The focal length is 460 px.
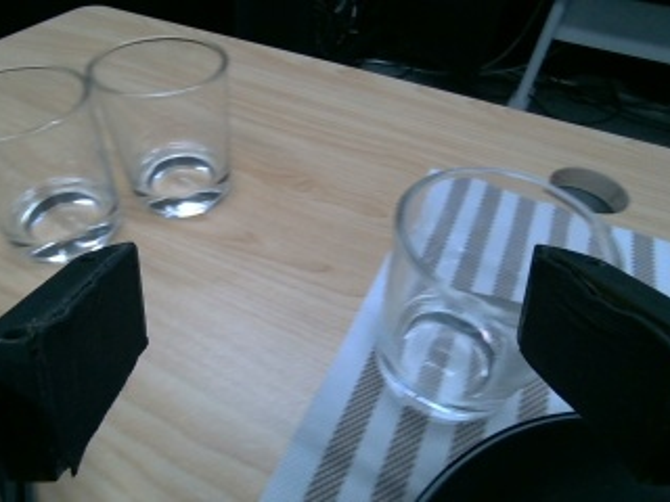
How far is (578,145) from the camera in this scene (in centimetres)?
35.9

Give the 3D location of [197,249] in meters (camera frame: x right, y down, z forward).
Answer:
(-0.079, -0.001, 0.257)

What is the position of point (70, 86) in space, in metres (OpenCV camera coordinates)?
(-0.140, -0.087, 0.228)

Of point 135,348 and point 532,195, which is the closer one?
point 135,348

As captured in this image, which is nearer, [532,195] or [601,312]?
[601,312]

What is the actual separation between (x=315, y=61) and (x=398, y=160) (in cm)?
16.6

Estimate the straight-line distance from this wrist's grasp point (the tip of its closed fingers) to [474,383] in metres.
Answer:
0.087

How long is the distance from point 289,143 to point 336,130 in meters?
0.040

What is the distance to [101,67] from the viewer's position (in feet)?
0.783

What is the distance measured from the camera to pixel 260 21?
4.664 feet

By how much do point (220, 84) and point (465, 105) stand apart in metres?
0.233

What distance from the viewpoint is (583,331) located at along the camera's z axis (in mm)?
79

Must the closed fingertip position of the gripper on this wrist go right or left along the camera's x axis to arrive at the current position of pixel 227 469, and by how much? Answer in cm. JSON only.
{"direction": "left", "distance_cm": 4.2}

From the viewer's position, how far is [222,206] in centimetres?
28.4

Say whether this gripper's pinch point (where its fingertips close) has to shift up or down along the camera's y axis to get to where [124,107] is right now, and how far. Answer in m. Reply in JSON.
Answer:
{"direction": "up", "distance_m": 0.077}

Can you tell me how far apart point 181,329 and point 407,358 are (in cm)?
11.2

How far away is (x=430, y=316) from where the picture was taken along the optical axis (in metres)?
0.155

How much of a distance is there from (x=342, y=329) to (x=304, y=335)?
19mm

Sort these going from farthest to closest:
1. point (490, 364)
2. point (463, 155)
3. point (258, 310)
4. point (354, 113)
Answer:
1. point (354, 113)
2. point (463, 155)
3. point (258, 310)
4. point (490, 364)

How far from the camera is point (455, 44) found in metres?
1.547

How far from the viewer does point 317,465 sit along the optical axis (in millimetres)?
182

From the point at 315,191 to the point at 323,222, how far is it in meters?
0.031

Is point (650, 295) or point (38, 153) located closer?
point (650, 295)

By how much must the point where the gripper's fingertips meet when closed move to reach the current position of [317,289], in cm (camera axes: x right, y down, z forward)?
(-0.9, 1.4, 13.1)

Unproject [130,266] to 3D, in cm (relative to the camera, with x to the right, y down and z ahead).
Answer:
(-3.9, 0.3, 8.5)

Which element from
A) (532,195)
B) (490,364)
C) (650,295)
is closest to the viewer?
(650,295)

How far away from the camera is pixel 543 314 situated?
8.8 centimetres
